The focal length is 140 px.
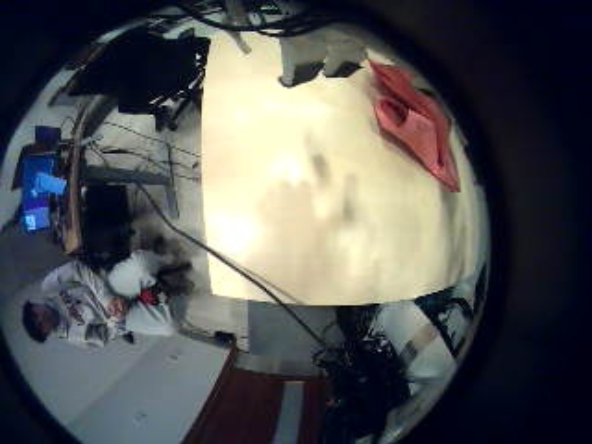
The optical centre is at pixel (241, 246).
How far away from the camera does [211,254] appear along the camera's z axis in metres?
0.237

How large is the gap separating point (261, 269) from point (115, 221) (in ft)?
6.245

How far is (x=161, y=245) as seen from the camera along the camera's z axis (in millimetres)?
1308

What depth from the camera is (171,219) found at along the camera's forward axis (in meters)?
1.221

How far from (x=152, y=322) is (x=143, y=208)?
46.91 inches

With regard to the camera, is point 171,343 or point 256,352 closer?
point 256,352

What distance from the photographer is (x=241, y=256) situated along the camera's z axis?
0.226 meters

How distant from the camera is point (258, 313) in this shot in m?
0.450

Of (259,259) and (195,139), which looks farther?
(195,139)

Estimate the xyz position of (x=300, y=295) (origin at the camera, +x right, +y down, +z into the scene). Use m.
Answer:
(0.098, 0.082, 0.213)

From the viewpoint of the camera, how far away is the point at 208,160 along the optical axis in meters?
0.200

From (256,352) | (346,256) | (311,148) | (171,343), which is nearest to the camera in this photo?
(311,148)

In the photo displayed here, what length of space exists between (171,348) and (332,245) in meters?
1.824

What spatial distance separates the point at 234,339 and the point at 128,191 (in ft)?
6.949

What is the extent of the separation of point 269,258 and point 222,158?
0.173 m

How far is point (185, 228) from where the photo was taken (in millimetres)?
1201

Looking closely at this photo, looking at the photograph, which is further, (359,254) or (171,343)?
(171,343)

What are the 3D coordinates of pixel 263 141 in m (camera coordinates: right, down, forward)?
(0.032, -0.152, 0.170)

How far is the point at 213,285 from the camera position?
0.257 metres

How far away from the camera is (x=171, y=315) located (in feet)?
2.318

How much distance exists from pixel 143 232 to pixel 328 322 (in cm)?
175.3

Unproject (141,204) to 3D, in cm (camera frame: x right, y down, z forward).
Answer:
(-109.6, -45.9, 127.1)

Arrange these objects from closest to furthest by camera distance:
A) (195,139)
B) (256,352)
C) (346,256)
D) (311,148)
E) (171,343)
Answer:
(311,148), (346,256), (256,352), (195,139), (171,343)
